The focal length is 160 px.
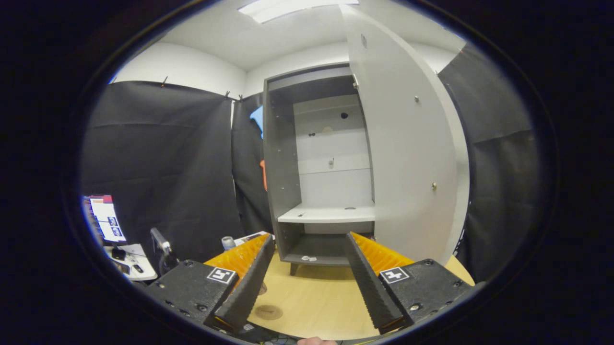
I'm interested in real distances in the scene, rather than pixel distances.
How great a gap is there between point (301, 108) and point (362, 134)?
0.351 metres

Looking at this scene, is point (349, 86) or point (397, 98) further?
point (349, 86)

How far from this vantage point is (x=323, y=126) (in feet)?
2.307

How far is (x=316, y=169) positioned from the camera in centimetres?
72.4

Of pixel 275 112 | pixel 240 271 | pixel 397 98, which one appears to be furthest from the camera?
pixel 275 112

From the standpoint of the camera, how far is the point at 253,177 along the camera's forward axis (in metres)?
1.042

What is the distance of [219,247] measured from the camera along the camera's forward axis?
0.836 metres

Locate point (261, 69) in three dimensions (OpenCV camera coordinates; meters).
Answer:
(-0.491, -1.266, 1.182)

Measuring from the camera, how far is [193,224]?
718 mm

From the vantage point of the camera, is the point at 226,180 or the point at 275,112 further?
the point at 226,180

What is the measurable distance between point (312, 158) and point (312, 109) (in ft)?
0.933

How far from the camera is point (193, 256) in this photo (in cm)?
64.4

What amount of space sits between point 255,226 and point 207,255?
1.477 ft

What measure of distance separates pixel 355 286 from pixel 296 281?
0.241 meters

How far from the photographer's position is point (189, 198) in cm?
72.8

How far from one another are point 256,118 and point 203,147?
0.473 m

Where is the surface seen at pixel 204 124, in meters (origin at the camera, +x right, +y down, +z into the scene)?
(-0.739, -0.413, 0.854)

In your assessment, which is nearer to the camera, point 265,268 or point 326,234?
point 265,268

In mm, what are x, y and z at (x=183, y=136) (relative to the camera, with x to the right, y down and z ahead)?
(-842, -300, 748)

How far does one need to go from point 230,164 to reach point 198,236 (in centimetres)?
64.4

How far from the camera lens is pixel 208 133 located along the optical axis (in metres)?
0.877

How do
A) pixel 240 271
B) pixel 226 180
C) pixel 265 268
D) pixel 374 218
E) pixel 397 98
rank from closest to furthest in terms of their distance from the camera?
pixel 240 271
pixel 265 268
pixel 397 98
pixel 374 218
pixel 226 180

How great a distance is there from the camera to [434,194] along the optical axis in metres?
0.100
